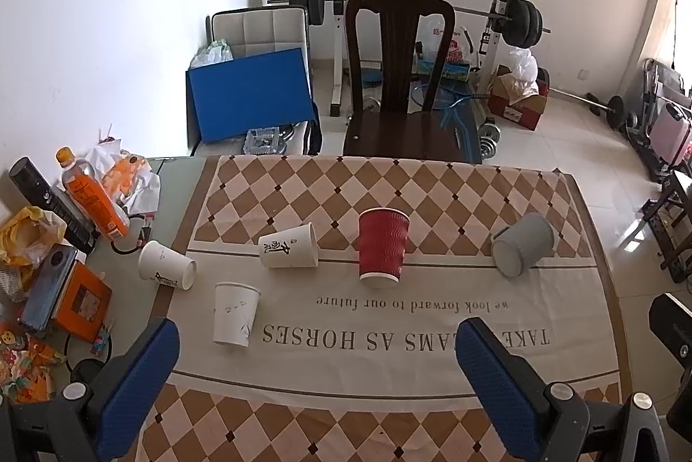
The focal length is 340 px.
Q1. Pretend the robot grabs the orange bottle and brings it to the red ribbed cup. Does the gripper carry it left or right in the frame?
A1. right

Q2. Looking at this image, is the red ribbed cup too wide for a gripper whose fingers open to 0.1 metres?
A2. no

